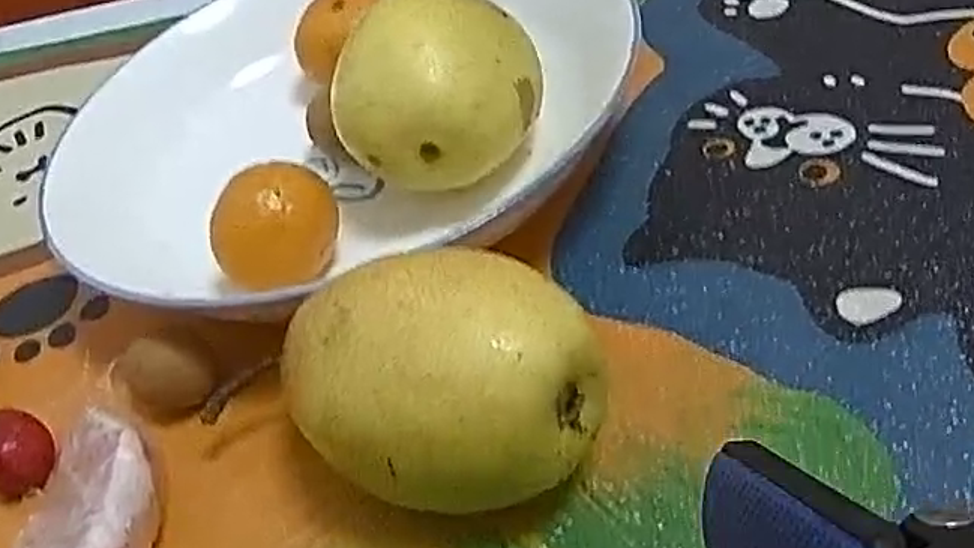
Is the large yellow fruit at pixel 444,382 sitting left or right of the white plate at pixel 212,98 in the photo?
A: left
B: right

B

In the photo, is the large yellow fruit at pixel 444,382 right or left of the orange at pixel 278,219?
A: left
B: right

B

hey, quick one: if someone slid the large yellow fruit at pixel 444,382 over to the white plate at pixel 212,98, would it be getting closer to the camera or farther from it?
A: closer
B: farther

B

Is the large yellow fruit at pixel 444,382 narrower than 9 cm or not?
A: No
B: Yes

B

